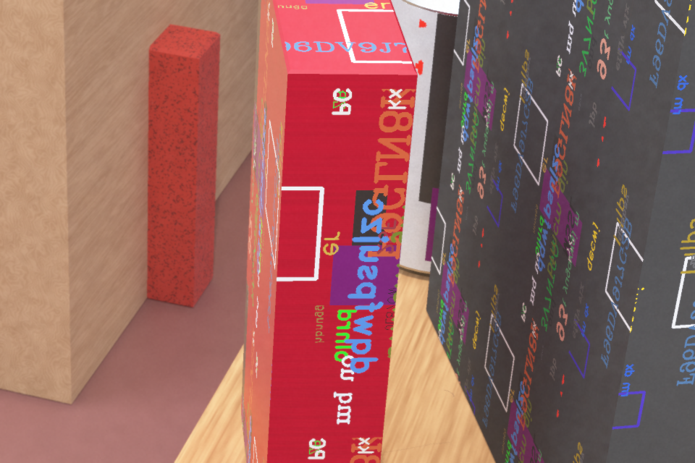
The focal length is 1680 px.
Give the depth of point column 379, row 398 relative to the camera. Report lengths in millimeters.
Answer: 489
Is point column 82, row 383 more than 1000 millimetres from where the picture was taken? Return a boolean.
Answer: True
How far does point column 407, row 77 lie from the point of view of this shot in millimeters?
Answer: 437
I want to know how far point column 310, row 283 is from the camera. Report lengths in millimeters.
Answer: 466
Report the depth value at point column 247, row 299. Report lengths in millimeters.
Answer: 566
